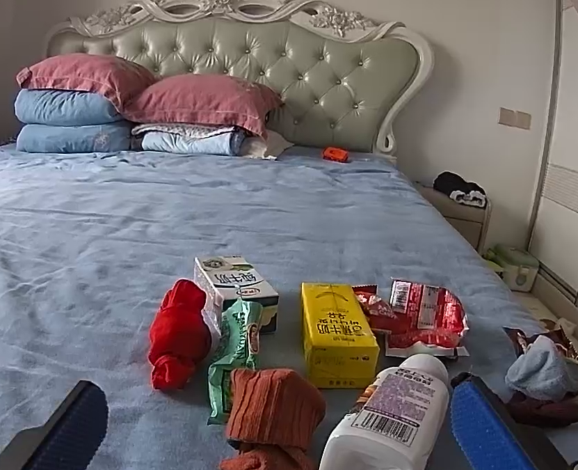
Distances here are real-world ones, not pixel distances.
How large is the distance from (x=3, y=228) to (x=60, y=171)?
23.14 inches

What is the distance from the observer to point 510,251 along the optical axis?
2.114 meters

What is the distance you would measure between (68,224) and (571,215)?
2.066m

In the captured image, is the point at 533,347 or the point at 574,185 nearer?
the point at 533,347

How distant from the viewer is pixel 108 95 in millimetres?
1611

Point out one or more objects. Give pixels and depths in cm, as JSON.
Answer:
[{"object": "white plastic bottle", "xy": [386, 436], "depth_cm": 17.8}, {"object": "red sock", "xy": [177, 335], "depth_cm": 28.0}, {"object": "yellow carton", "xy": [335, 333], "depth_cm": 30.8}, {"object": "orange sock", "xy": [275, 426], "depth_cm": 20.1}, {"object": "green wrapper", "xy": [234, 356], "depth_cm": 27.7}, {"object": "white milk carton", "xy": [234, 285], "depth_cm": 37.5}]

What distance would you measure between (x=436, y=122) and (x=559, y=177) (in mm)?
718

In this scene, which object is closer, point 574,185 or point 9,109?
point 574,185

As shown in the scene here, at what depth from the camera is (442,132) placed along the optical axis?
2109 mm

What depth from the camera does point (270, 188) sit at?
3.482ft

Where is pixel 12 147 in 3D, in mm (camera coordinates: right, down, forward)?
(-1340, -449, 1751)

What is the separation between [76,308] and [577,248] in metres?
2.027

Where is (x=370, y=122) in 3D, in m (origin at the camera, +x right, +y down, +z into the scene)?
(0.394, -0.549, 2.010)

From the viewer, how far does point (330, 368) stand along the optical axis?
0.295 m

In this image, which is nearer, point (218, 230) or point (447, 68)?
point (218, 230)

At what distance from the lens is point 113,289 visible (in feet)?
1.401

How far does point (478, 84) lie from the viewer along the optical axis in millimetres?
2020

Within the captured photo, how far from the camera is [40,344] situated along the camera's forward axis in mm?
308
